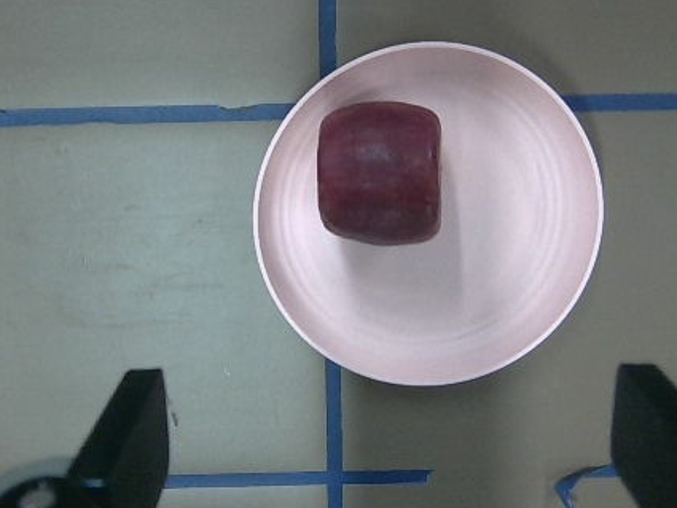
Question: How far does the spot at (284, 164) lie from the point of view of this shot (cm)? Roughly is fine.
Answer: Maybe 42 centimeters.

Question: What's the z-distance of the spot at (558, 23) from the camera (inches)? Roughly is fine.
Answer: About 16 inches from the camera.

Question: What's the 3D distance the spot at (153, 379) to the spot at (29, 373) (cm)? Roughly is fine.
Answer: 37 centimeters or so.

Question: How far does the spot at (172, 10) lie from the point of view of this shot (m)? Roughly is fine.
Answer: It's roughly 0.41 meters from the lens.

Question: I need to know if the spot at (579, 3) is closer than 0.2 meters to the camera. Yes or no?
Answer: No.

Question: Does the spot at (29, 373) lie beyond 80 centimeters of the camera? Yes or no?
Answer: No.

